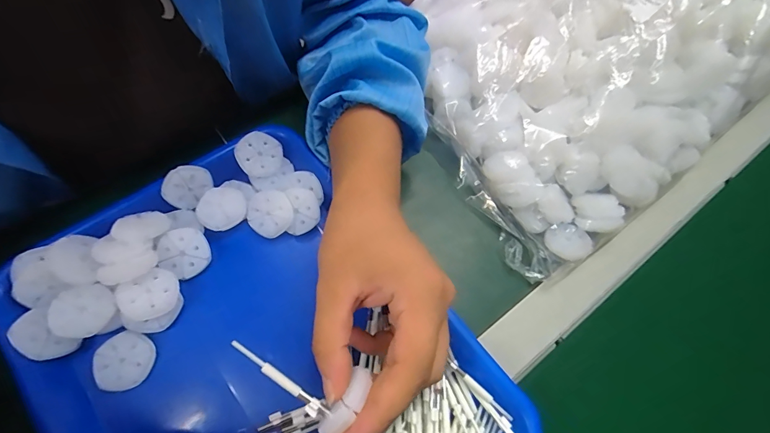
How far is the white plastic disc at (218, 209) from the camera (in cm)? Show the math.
Edges: (195, 210), (247, 209)
True span ≈ 4.3 cm
Span in the image = √((247 - 195)² + (210 - 209)²) = 52 px
Focal length ≈ 380 px
Distance = focal length · true span / span in the image = 380 · 4.3 / 52 = 31.4 cm
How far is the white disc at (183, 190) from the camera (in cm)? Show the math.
Edges: (161, 186), (213, 186)
True span ≈ 4.3 cm
Span in the image = 213 - 161 = 52 px
Distance = focal length · true span / span in the image = 380 · 4.3 / 52 = 31.4 cm
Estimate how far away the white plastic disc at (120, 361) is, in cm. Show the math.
Edges: (92, 361), (155, 361)
True span ≈ 4.4 cm
Span in the image = 155 - 92 = 63 px
Distance = focal length · true span / span in the image = 380 · 4.4 / 63 = 26.5 cm
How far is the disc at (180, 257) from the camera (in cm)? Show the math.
Edges: (156, 253), (211, 253)
True span ≈ 4.2 cm
Span in the image = 211 - 156 = 55 px
Distance = focal length · true span / span in the image = 380 · 4.2 / 55 = 29.0 cm
